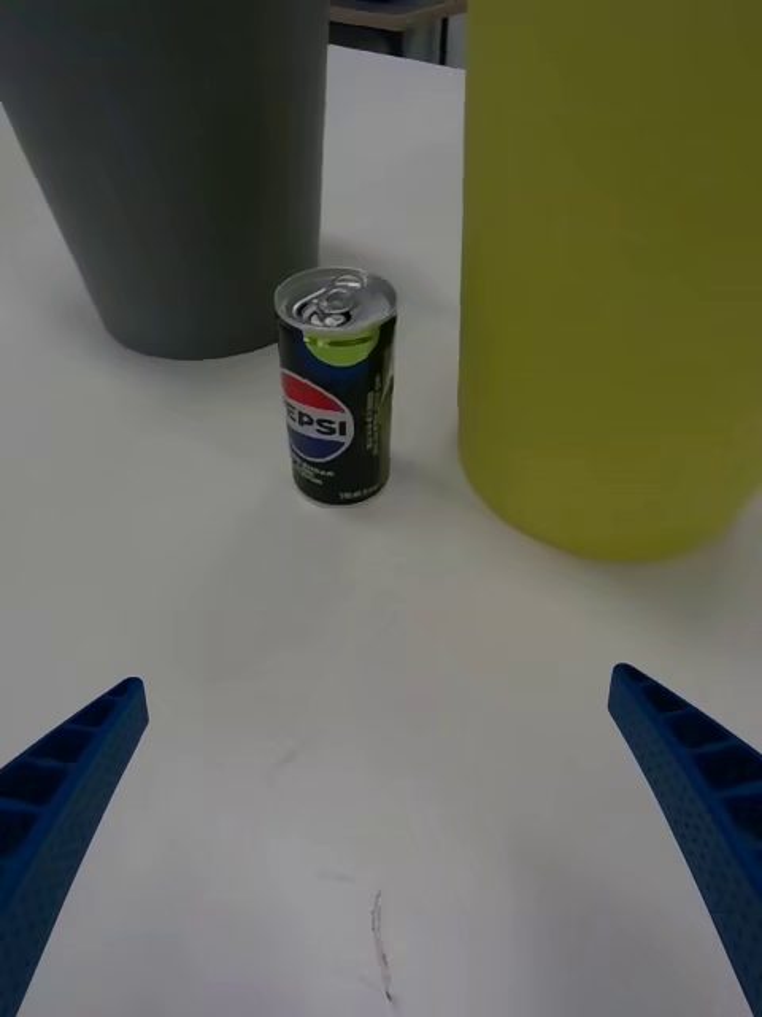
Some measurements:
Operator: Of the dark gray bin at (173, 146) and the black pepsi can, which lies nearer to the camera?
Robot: the black pepsi can
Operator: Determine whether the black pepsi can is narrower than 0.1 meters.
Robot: yes
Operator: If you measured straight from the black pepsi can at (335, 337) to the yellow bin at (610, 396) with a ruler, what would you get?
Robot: 0.107 meters
